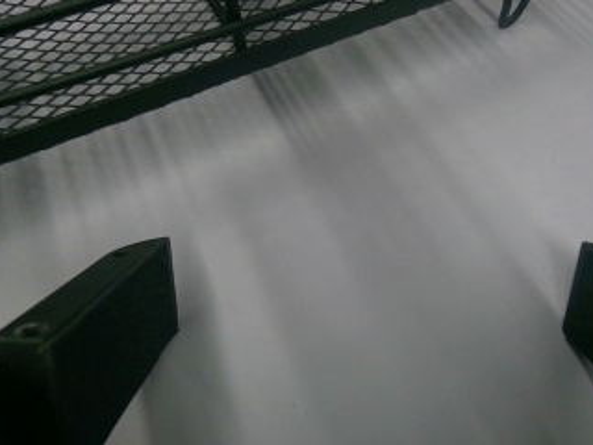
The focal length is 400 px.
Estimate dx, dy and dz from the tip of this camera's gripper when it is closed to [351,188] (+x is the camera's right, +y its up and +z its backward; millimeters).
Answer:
(-2, 18, -3)

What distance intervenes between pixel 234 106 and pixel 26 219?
67 millimetres

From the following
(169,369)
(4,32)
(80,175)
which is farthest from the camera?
(80,175)

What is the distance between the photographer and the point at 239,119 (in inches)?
5.02

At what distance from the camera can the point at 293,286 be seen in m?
0.10

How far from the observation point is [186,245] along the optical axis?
11.0cm

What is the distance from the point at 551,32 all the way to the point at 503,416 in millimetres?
129

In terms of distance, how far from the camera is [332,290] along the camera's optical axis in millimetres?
101

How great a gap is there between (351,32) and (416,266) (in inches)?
2.46

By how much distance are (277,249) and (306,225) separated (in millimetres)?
10

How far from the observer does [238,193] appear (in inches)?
4.56

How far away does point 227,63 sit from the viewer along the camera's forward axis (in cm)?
9.5

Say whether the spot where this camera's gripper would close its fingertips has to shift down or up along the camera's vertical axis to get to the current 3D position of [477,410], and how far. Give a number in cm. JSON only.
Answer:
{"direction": "down", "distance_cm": 3.3}

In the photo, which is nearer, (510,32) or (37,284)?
(37,284)

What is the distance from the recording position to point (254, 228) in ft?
0.36

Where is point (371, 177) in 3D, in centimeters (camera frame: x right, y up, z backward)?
(2.2, 1.3, -11.5)

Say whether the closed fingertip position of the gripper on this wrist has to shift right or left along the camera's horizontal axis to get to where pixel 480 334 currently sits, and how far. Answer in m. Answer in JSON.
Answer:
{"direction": "right", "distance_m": 0.026}

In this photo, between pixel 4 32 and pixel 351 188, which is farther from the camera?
pixel 351 188

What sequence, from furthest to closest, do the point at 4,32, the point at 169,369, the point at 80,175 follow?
1. the point at 80,175
2. the point at 169,369
3. the point at 4,32

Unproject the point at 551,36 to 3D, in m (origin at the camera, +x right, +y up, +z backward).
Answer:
(0.090, 0.066, -0.134)

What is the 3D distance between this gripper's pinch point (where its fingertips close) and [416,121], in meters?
0.05

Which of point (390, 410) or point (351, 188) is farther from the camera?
point (351, 188)

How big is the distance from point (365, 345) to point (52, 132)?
8.3 centimetres

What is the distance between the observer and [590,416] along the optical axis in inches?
3.28

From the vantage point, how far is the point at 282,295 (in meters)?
0.10

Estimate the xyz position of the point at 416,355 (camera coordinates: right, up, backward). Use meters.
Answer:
(0.028, -0.031, -0.092)

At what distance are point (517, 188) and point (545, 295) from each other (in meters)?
0.03
